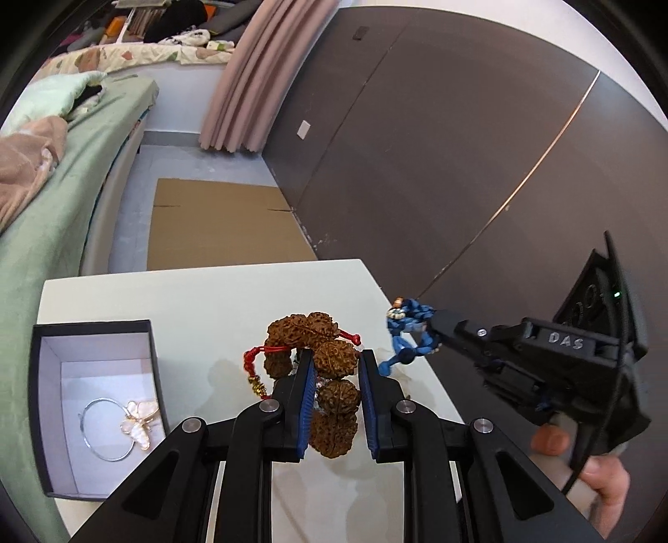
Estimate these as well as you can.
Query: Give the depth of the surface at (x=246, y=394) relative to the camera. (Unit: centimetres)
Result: 20.1cm.
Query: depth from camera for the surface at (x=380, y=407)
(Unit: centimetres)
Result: 8.1cm.
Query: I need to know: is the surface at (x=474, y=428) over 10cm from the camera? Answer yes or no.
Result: No.
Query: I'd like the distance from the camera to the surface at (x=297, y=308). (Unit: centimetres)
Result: 29.1cm.
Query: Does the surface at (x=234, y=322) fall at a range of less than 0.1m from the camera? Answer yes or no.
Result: No.
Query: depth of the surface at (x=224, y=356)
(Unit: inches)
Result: 8.4in.
